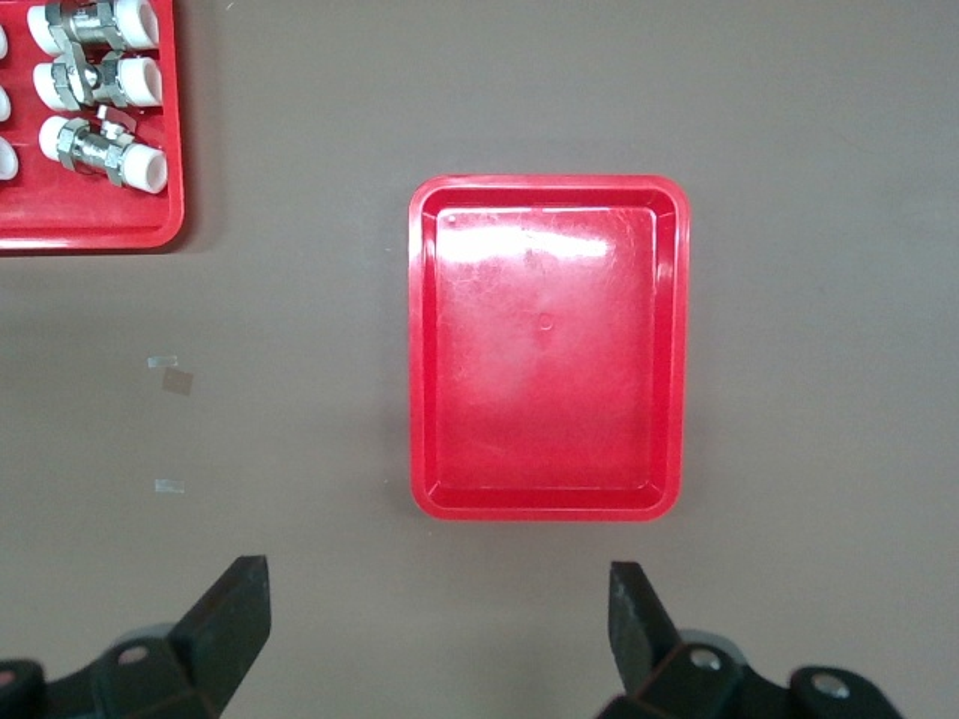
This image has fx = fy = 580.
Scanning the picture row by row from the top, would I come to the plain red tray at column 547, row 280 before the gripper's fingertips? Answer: yes
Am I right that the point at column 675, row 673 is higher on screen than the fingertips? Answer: no
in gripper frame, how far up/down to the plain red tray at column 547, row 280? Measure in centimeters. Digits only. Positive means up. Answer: 9.1
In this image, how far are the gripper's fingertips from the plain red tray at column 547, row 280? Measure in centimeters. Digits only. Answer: 44.0
